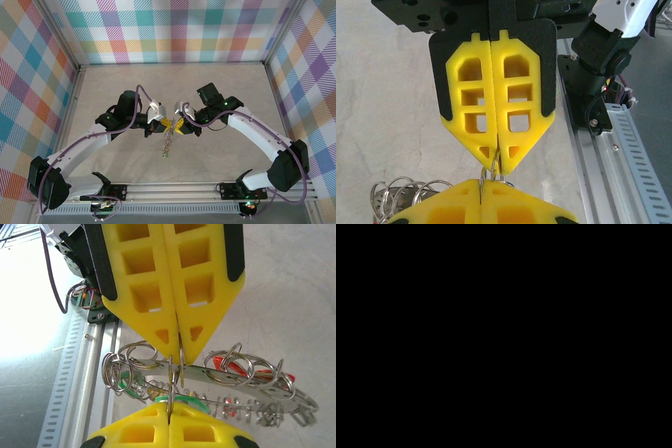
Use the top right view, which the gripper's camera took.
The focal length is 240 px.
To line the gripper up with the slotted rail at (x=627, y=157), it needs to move 24.2 cm right.
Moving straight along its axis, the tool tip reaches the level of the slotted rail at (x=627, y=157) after 23.5 cm.
